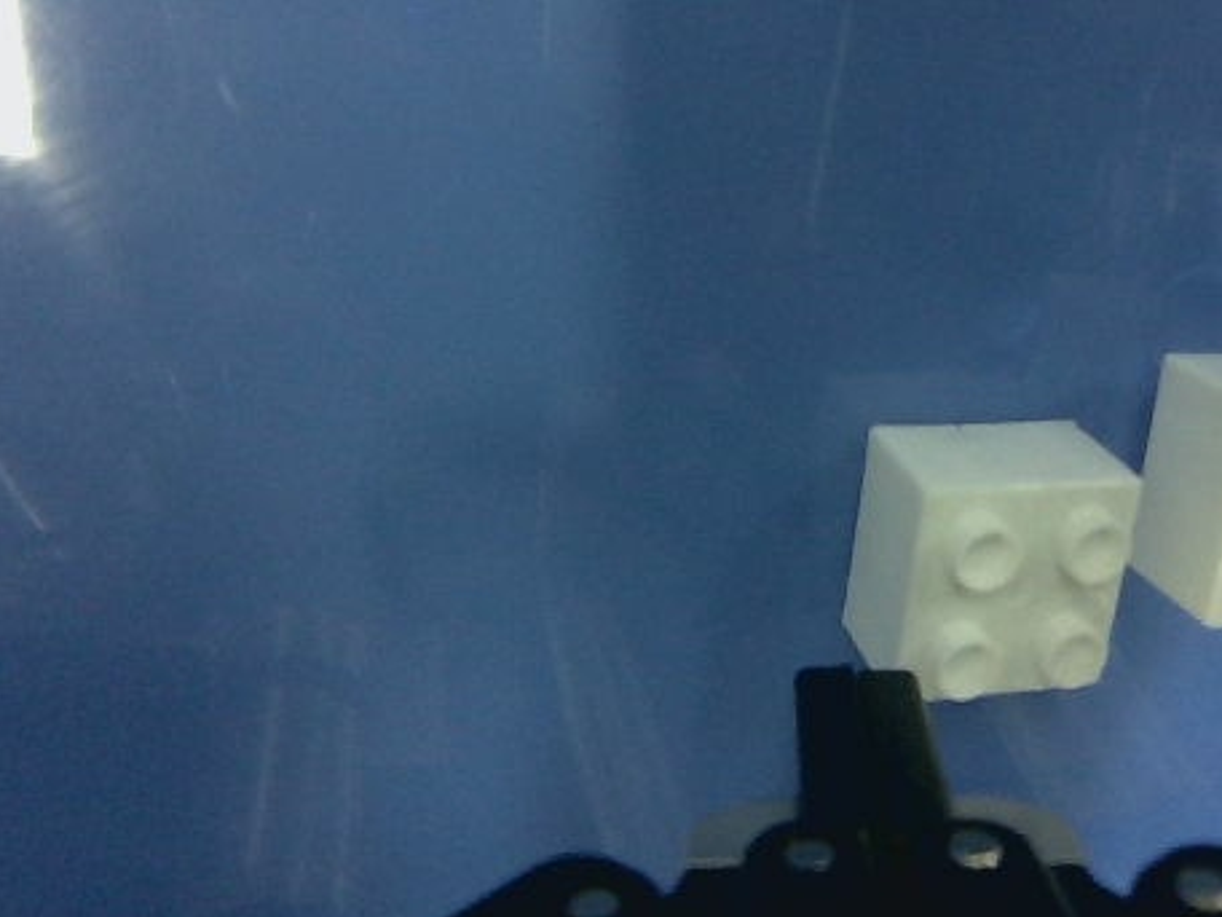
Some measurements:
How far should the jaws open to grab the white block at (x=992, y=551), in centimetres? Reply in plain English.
To fit around the white block at (x=992, y=551), the fingers should spread 3.6cm.
